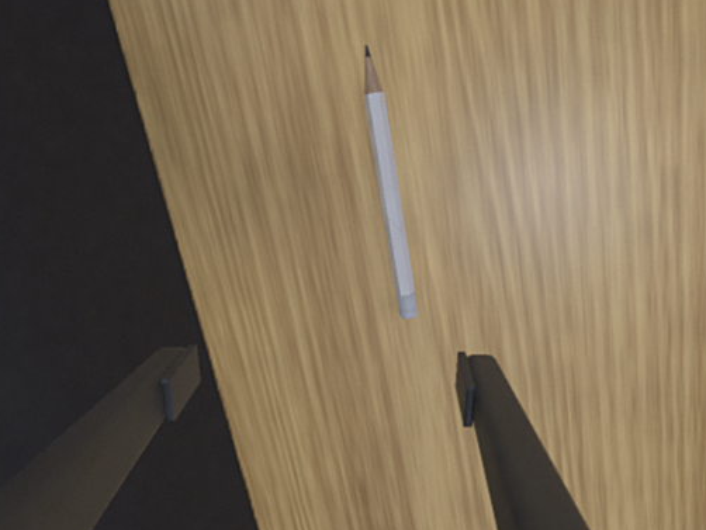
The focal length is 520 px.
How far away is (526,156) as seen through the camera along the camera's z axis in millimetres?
240

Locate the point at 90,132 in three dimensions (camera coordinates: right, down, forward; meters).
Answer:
(-0.215, -0.109, 0.445)

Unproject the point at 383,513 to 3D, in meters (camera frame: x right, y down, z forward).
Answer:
(0.018, 0.146, 0.304)

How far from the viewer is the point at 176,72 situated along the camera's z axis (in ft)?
0.809

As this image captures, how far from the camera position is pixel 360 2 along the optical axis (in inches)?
9.05

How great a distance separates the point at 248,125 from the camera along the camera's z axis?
250mm

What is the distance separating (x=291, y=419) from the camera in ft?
0.959

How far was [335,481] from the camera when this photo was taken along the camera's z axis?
0.988 ft

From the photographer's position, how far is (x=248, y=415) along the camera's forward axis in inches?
11.58

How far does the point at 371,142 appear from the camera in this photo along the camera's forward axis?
0.241 metres

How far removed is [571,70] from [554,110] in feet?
0.059

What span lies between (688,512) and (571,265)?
0.547 feet

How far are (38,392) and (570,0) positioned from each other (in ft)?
1.239
